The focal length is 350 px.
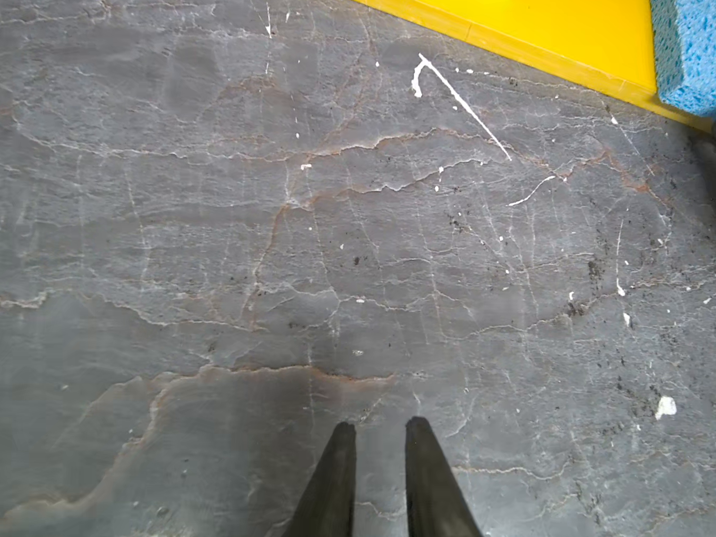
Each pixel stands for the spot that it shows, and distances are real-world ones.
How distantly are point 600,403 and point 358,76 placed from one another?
6.99 inches

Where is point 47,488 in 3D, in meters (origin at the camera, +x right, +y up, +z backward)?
(-0.093, -0.062, -0.119)

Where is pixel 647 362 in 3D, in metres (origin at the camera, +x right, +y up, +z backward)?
(0.134, -0.040, -0.157)

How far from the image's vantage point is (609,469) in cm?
14.4

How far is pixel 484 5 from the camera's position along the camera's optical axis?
0.17 m

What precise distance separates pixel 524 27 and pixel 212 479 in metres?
0.24

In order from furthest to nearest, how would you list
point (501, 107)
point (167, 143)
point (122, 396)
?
1. point (501, 107)
2. point (167, 143)
3. point (122, 396)

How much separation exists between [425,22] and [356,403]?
178 mm

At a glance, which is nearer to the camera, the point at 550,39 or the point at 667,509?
the point at 667,509

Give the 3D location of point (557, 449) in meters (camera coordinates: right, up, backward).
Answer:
(0.082, -0.068, -0.143)

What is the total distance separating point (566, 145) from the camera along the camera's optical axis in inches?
7.01

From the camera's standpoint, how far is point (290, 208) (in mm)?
149

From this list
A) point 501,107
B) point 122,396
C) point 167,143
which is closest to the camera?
point 122,396

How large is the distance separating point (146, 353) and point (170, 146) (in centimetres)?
7.6

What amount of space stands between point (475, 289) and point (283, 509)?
105 millimetres

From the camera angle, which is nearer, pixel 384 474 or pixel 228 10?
pixel 384 474

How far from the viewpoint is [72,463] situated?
121 millimetres

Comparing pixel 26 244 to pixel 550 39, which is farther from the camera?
pixel 550 39

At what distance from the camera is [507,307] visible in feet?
0.50

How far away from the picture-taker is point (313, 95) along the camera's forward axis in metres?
0.16

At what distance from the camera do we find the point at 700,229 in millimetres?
179

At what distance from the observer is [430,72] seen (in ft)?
0.57

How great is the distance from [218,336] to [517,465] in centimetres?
12.3
